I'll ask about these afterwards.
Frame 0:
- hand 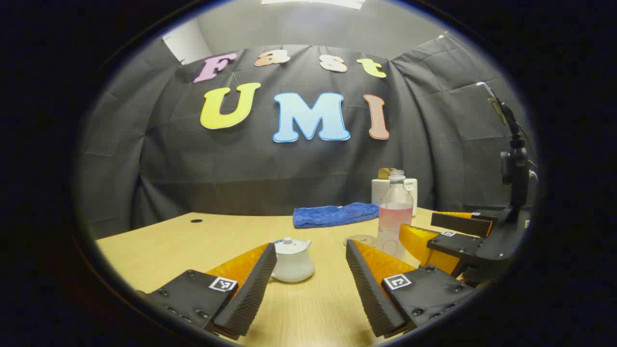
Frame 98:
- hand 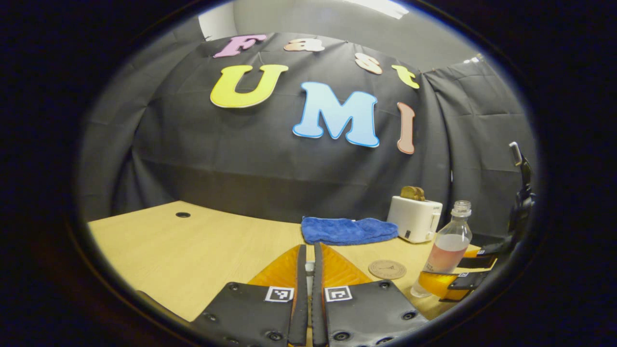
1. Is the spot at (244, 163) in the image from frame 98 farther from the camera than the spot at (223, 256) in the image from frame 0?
yes
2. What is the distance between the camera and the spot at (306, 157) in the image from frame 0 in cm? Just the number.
52.8
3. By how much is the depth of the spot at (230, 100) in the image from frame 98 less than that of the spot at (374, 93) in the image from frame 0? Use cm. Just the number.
8.7
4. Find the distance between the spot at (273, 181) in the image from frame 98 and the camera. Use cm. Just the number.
50.1
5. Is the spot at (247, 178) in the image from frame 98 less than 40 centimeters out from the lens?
no
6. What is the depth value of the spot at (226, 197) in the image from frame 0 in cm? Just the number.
50.9
